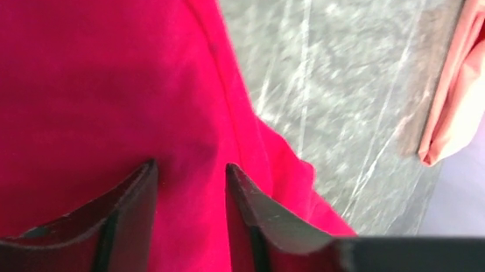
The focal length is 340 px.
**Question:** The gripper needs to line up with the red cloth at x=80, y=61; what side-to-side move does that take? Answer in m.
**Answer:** It comes to 0.036 meters to the left.

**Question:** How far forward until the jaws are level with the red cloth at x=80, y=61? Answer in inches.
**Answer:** Looks like 0.4 inches.

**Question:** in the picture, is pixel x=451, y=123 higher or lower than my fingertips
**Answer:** Pixel x=451, y=123 is higher in the picture.

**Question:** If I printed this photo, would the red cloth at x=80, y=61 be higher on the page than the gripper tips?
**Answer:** Yes.

